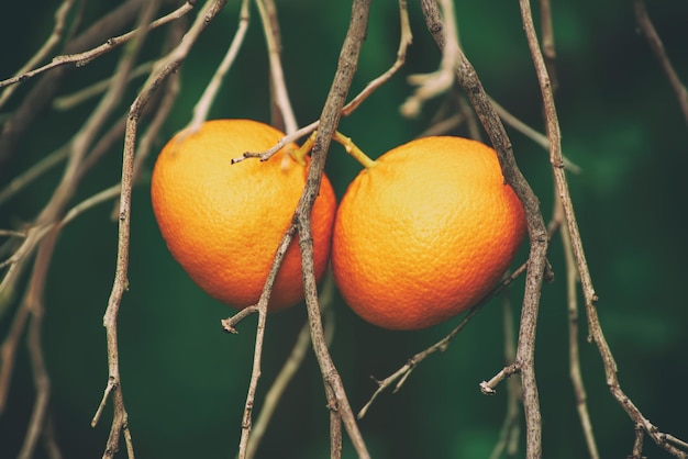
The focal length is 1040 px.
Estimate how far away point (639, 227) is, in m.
0.549
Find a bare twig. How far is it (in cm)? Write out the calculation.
Location: (259, 337)
Opposite edges: (240, 458), (292, 223)
Span in pixels = √((292 − 240)² + (458 − 223)²) = 241 px
True span ≈ 8.8 cm
Depth = focal length × true span ÷ span in pixels = 1040 × 8.8 ÷ 241 = 38.0 cm
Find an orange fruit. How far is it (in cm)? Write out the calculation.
Location: (424, 233)
Opposite edges: (352, 308), (495, 154)
Span in pixels = √((495 − 352)² + (308 − 154)²) = 210 px
True span ≈ 8.2 cm
Depth = focal length × true span ÷ span in pixels = 1040 × 8.2 ÷ 210 = 40.6 cm
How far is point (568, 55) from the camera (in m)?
0.562
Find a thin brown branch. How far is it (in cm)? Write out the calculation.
Location: (437, 346)
Opposite edges: (358, 414), (525, 267)
Span in pixels = √((525 − 358)² + (414 − 267)²) = 222 px
True span ≈ 8.6 cm
Depth = focal length × true span ÷ span in pixels = 1040 × 8.6 ÷ 222 = 40.3 cm
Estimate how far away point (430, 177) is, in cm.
40.6
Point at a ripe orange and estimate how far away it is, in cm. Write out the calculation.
Location: (236, 210)
Opposite edges: (184, 133), (296, 302)
Span in pixels = √((296 − 184)² + (302 − 133)²) = 203 px
True span ≈ 8.0 cm
Depth = focal length × true span ÷ span in pixels = 1040 × 8.0 ÷ 203 = 41.0 cm
